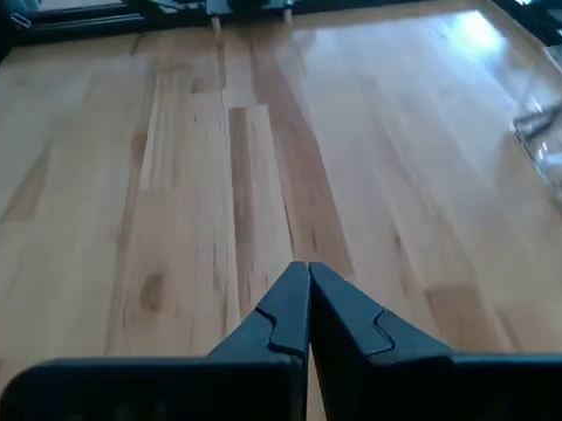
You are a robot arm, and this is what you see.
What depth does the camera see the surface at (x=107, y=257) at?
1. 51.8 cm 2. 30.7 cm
2. 30.7 cm
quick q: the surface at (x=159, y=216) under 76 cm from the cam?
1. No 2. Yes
2. Yes
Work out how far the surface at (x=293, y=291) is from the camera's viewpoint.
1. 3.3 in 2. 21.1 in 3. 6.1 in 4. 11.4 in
1. 3.3 in
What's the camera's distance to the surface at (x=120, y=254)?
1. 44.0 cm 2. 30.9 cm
2. 30.9 cm
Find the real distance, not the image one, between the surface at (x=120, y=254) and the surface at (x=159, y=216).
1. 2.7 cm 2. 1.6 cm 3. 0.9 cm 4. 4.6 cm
4. 4.6 cm
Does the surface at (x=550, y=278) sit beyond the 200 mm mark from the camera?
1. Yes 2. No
1. Yes
